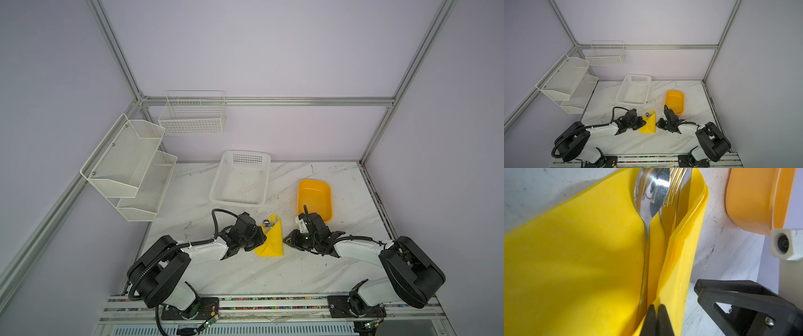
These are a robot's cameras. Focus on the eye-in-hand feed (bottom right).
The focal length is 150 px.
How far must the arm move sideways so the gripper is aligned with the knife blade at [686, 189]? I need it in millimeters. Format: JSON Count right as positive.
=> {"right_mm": 33}
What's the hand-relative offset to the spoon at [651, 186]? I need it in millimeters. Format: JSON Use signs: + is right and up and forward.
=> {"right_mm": -3, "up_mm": 67, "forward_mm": 48}
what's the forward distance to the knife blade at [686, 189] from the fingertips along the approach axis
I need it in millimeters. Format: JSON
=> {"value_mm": 95}
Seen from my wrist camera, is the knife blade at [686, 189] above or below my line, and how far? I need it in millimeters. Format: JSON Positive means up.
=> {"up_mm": 56}
